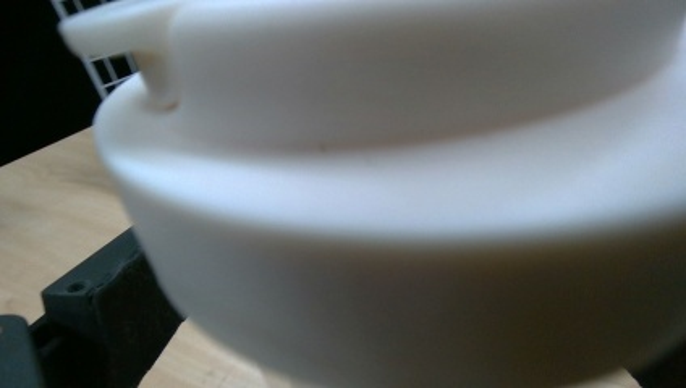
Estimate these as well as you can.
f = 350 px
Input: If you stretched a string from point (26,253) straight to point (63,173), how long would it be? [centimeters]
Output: 15.2 centimeters
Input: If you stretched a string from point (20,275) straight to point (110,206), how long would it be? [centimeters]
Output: 8.9 centimeters
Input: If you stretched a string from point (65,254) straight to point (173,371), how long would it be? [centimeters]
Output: 17.5 centimeters
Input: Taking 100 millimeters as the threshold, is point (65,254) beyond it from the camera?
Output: yes
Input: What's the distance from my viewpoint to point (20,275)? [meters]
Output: 0.279 meters
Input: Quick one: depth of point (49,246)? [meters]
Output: 0.305 meters
